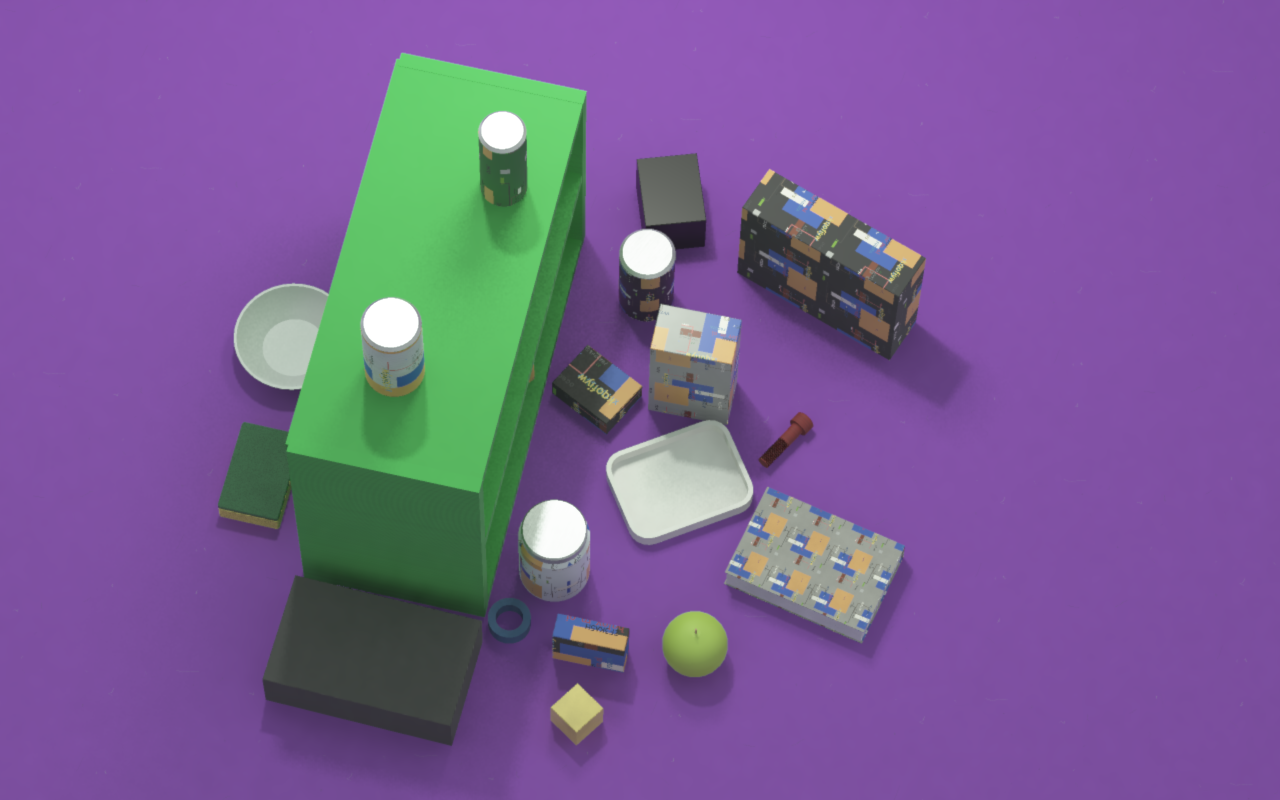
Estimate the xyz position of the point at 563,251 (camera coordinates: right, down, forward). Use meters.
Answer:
(-0.089, -0.173, 5.211)

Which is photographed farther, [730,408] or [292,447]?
[730,408]

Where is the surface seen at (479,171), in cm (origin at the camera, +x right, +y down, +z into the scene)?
(-18.0, -25.7, 504.4)

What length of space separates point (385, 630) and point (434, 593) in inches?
3.24

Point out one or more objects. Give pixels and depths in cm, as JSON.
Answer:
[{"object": "bolt", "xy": [787, 438], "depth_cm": 527.8}]

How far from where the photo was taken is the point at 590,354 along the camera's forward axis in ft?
17.421

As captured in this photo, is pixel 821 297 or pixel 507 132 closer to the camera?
pixel 507 132

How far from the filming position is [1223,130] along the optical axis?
5.484m

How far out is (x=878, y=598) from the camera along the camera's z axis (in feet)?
16.986

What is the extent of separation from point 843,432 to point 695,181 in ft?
1.155

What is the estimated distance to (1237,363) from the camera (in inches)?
210.64

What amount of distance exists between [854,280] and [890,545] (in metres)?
0.311

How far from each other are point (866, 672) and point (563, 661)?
0.350 meters

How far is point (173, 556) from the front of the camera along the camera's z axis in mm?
5225

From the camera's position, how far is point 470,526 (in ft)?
16.289

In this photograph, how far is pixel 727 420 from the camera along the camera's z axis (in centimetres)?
529.4

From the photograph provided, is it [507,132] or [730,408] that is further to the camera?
[730,408]

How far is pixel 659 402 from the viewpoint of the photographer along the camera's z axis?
17.349 ft
